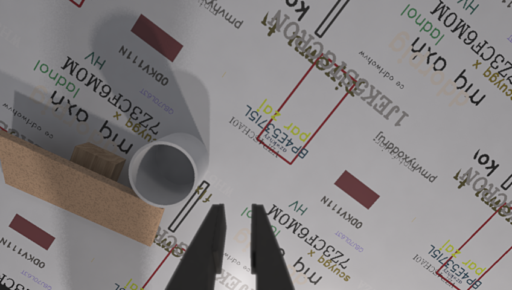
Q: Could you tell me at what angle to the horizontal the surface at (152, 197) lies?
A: 90°.
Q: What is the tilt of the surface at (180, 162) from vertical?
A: 90°.
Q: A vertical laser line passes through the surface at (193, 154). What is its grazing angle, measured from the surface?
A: 1°.
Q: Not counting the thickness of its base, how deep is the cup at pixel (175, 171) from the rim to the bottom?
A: 57 millimetres.
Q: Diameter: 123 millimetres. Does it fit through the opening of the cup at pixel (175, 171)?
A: No.
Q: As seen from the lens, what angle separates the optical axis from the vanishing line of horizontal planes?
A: 79°.
